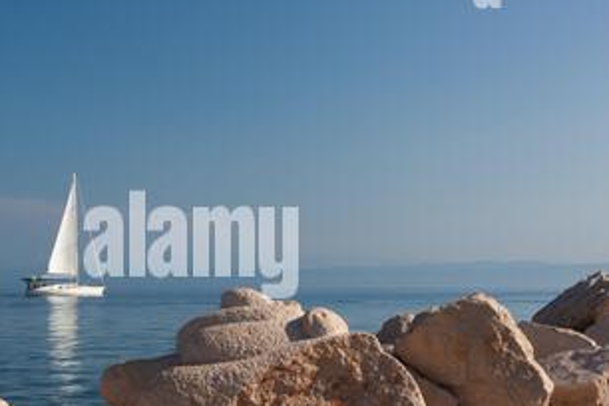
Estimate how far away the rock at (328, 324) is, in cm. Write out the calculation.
Edge pixels: (301, 329), (348, 323)
Real size ≈ 30.1 cm
Apparent size = √((348 − 301)² + (329 − 323)²) = 47 px
Focal length ≈ 1080 px
Depth = focal length × real size ÷ apparent size = 1080 × 30.1 ÷ 47 = 691.7 cm
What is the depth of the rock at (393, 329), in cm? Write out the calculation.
Edge pixels: (410, 312), (381, 344)
Real size ≈ 34.5 cm
Apparent size = √((410 − 381)² + (344 − 312)²) = 43 px
Depth = focal length × real size ÷ apparent size = 1080 × 34.5 ÷ 43 = 866.5 cm
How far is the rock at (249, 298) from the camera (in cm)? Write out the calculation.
Edge pixels: (219, 302), (273, 299)
Real size ≈ 37.8 cm
Apparent size = √((273 − 219)² + (302 − 299)²) = 54 px
Depth = focal length × real size ÷ apparent size = 1080 × 37.8 ÷ 54 = 756.0 cm
